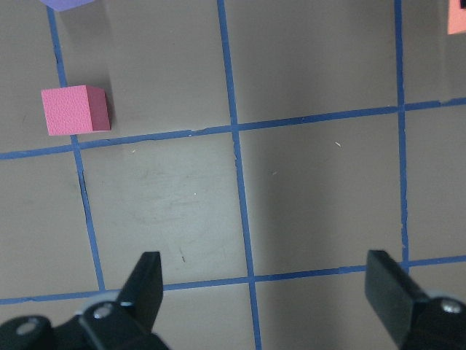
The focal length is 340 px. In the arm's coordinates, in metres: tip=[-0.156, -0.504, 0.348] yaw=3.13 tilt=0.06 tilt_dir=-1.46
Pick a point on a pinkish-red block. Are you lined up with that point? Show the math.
Pinkish-red block: pixel (75, 109)
Spot straight below the gripper: (254, 165)
Offset right in the picture ≈ -0.234 m
Offset up in the picture ≈ 0.083 m
Picture right, in the arm's axes = (cos(yaw), sin(yaw)) = (cos(3.13), sin(3.13)) = (-1.000, 0.012)
Picture up, in the arm's axes = (-sin(yaw), cos(yaw)) = (-0.012, -1.000)
Move = offset right * picture right + offset up * picture up = -0.234 * (-1.000, 0.012) + 0.083 * (-0.012, -1.000) = (0.233, -0.086) m
New position = tip + move = (-0.156, -0.504) + (0.233, -0.086) = (0.077, -0.590) m
Distance to move = sqrt(0.233^2 + (-0.086)^2) = 0.248 m
Lined up (within 0.02 m)? 0.248 >= 0.02, so no
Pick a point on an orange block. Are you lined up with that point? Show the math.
Orange block: pixel (455, 21)
Spot straight below the gripper: (254, 165)
Offset right in the picture ≈ 0.236 m
Offset up in the picture ≈ 0.177 m
Picture right, in the arm's axes = (cos(yaw), sin(yaw)) = (cos(3.13), sin(3.13)) = (-1.000, 0.012)
Picture up, in the arm's axes = (-sin(yaw), cos(yaw)) = (-0.012, -1.000)
Move = offset right * picture right + offset up * picture up = 0.236 * (-1.000, 0.012) + 0.177 * (-0.012, -1.000) = (-0.238, -0.174) m
New position = tip + move = (-0.156, -0.504) + (-0.238, -0.174) = (-0.394, -0.678) m
Distance to move = sqrt((-0.238)^2 + (-0.174)^2) = 0.295 m
Lined up (within 0.02 m)? 0.295 >= 0.02, so no
